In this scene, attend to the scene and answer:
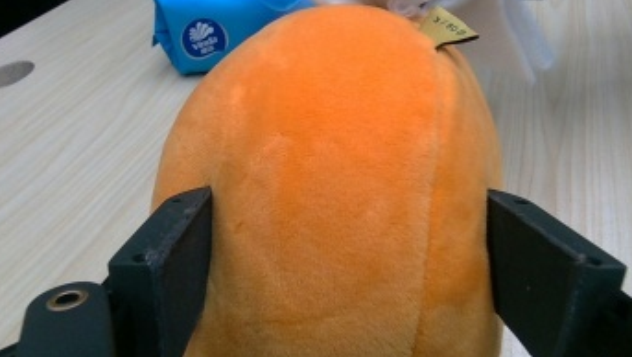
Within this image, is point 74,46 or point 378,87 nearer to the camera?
point 378,87

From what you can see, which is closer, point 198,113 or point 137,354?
point 137,354

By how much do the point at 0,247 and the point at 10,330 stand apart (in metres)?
0.06

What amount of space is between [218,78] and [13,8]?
1977mm

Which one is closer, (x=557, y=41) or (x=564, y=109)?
(x=564, y=109)

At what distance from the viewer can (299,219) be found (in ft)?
0.25

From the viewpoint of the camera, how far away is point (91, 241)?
0.21 meters

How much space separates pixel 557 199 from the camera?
0.661 ft

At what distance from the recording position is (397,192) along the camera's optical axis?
0.251 ft

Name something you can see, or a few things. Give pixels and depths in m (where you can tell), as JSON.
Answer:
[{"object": "plush", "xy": [332, 195], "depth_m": 0.077}, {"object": "small yellow tag", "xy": [450, 26]}]

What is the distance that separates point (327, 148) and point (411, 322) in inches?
1.43

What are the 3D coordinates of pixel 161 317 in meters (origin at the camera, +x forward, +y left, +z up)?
(0.064, 0.025, -0.023)

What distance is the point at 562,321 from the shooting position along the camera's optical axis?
6.5 centimetres

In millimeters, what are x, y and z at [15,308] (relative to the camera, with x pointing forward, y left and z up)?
(187, 145, -63)

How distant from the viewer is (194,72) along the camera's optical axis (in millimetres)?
320

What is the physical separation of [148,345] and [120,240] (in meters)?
0.17

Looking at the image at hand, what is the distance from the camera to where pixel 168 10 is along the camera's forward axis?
285mm

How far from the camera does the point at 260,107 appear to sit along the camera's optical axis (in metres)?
0.09
